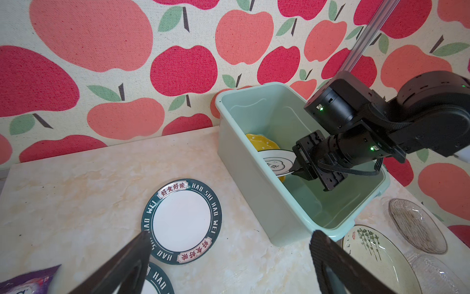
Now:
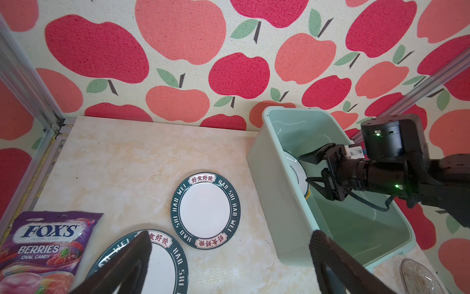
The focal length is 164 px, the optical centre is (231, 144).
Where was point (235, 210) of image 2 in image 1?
[215, 209]
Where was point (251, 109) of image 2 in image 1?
[210, 102]
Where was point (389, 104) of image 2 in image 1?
[341, 62]
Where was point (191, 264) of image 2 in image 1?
[178, 283]
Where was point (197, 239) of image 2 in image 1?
[178, 254]
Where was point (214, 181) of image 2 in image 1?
[187, 187]
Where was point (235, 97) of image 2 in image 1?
[188, 95]
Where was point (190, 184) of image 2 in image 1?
[160, 199]
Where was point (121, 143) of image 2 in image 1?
[72, 180]
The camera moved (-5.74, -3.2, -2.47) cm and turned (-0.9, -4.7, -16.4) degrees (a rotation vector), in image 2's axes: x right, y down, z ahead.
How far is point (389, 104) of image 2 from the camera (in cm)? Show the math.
In image 1: (341, 62)
Lens distortion: small, but non-square pixels can throw off triangulation
Depth: about 70.0 cm
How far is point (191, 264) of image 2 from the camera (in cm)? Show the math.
In image 1: (178, 283)
Lens distortion: small, but non-square pixels can throw off triangulation
Depth: about 36.3 cm
